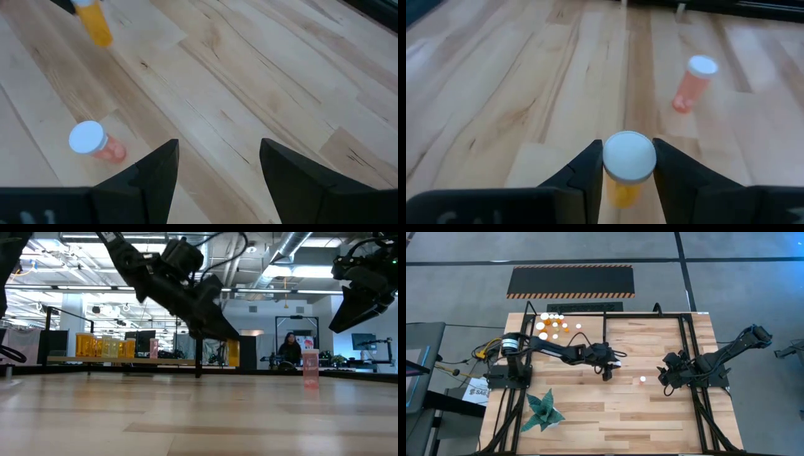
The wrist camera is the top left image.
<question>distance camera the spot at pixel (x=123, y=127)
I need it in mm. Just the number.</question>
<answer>224</answer>
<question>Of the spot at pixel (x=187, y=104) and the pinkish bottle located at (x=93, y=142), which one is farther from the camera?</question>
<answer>spot at pixel (x=187, y=104)</answer>
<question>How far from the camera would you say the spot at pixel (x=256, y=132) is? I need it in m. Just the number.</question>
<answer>0.224</answer>
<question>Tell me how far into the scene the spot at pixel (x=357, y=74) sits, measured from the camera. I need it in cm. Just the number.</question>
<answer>25.6</answer>
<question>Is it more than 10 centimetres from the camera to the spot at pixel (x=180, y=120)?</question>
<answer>yes</answer>
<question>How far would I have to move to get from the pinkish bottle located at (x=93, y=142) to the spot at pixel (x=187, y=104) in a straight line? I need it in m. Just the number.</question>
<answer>0.111</answer>
